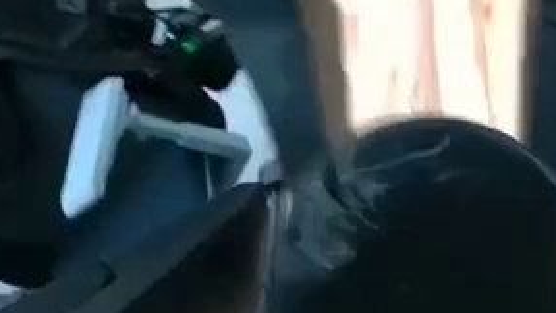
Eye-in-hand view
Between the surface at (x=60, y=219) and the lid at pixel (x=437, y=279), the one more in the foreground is the lid at pixel (x=437, y=279).
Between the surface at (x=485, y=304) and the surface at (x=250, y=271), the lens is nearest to the surface at (x=485, y=304).
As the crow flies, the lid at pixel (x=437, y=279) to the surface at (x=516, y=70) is 43.6 cm.
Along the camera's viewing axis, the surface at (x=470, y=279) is 7.9 cm out.
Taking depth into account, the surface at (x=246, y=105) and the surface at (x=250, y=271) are 137.5 cm apart.
